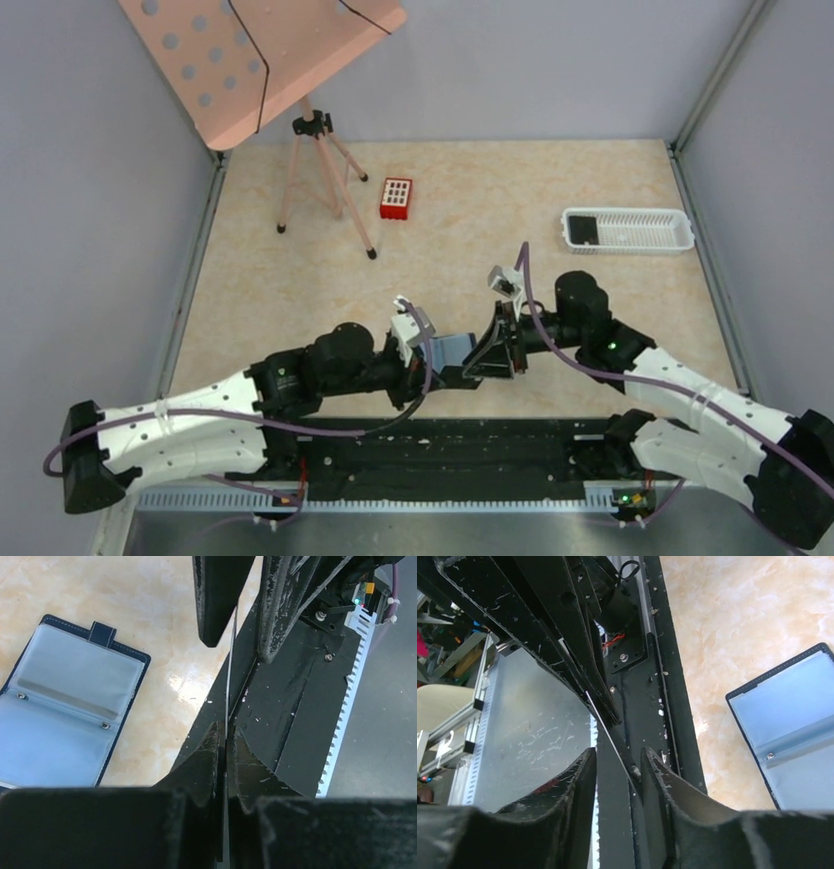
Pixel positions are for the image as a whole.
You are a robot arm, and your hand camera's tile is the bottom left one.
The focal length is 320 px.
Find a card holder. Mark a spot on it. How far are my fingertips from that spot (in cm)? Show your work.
Where the fingertips would meet: pixel (224, 733), depth ≈ 14.9 cm
Card holder: pixel (46, 710), depth ≈ 26.4 cm
Forward = object depth - fingertip depth = 26.4 - 14.9 = 11.5 cm
Right of the fingertips ≈ -14.8 cm
Down from the fingertips ≈ -0.4 cm
Total distance = √(forward² + right² + down²) = √(11.5² + (-14.8)² + (-0.4)²) = 18.7 cm
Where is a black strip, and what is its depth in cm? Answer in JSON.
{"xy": [275, 736], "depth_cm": 34.0}
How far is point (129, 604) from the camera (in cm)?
32.3
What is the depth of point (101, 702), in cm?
27.9
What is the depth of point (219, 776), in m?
0.089
